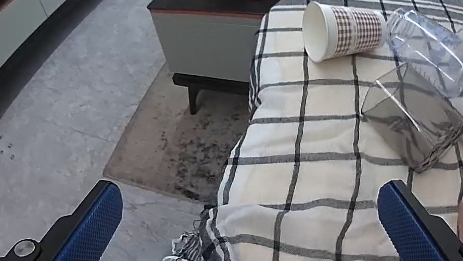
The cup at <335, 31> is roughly 2.3 in across.
